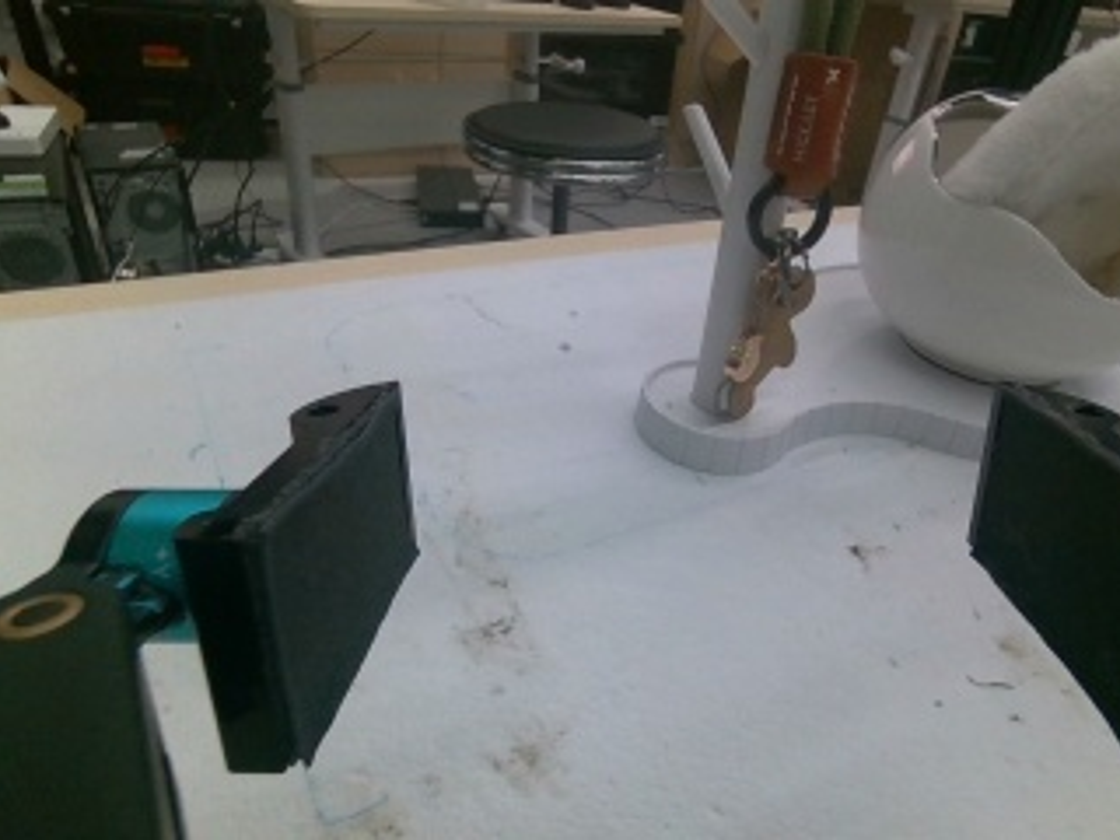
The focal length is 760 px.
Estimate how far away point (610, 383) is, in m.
0.313
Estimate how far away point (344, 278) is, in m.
0.371
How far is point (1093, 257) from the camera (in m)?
0.336
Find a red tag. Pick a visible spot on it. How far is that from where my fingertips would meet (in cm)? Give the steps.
Where the fingertips would meet: at (695, 462), depth: about 11.2 cm
Red tag: at (820, 78), depth: about 21.3 cm
Ahead = object depth - fingertip depth = 21.3 - 11.2 = 10.1 cm
Right of the fingertips: about 4.5 cm
Down from the fingertips: about -10.3 cm
Distance = sqrt(ahead^2 + right^2 + down^2) = sqrt(10.1^2 + 4.5^2 + (-10.3)^2) = 15.1 cm
